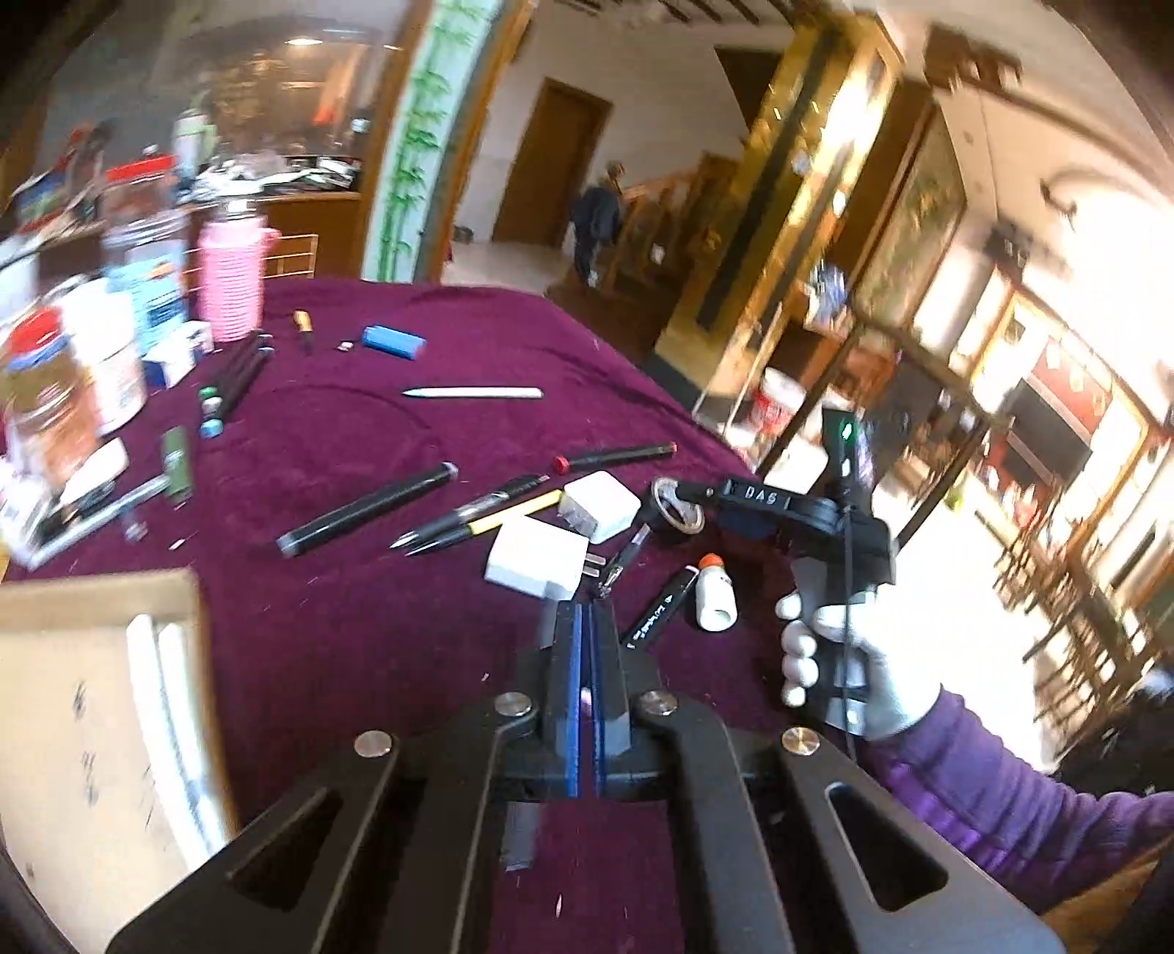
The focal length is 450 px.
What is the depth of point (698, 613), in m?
0.302
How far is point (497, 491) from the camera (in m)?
0.342
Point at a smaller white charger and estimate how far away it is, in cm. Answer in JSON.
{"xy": [596, 505], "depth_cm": 34.0}
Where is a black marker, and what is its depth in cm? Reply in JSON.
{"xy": [646, 630], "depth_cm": 28.3}
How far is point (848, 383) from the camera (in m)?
3.035
